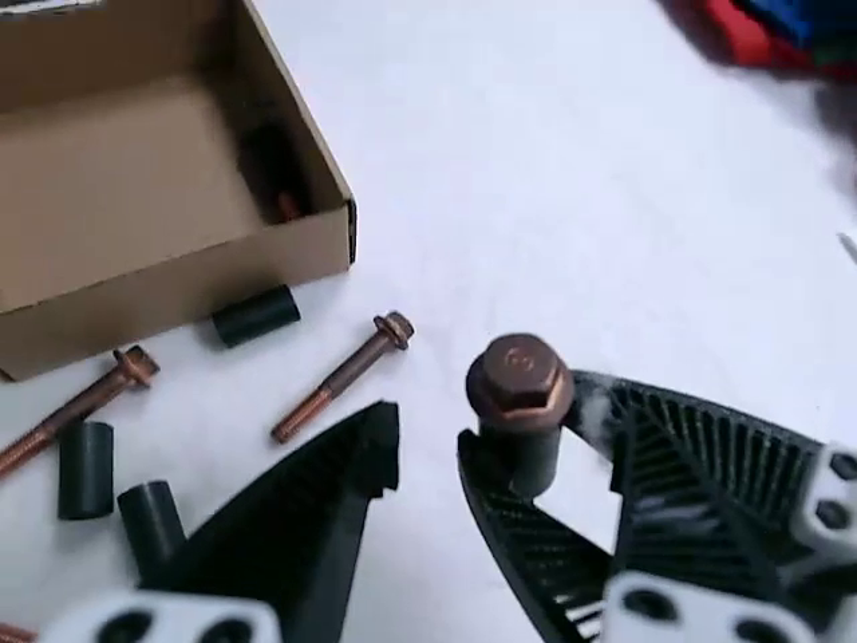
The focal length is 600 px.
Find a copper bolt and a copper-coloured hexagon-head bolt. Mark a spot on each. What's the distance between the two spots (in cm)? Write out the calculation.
Copper bolt: pixel (394, 331), depth ≈ 26.2 cm
Copper-coloured hexagon-head bolt: pixel (518, 381), depth ≈ 11.4 cm
Difference in the image plane ≈ 3.2 cm
Depth difference = 26.2 − 11.4 = 14.8 cm
Distance = √(difference in the image plane² + depth difference²) = √(3.2² + 14.8²) = 15.1 cm
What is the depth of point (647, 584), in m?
0.073
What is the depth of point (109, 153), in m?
0.297
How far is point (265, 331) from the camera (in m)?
0.261
